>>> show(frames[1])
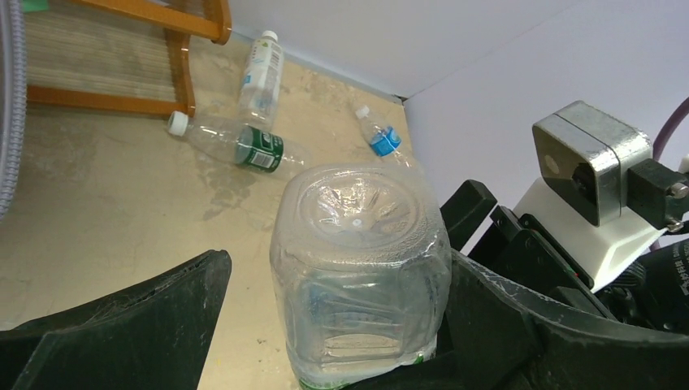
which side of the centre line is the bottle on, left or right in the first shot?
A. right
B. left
B.

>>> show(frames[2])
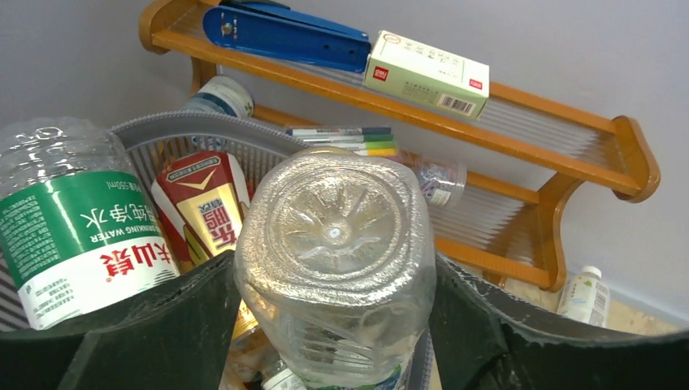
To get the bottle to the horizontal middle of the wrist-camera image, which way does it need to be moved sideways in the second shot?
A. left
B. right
A.

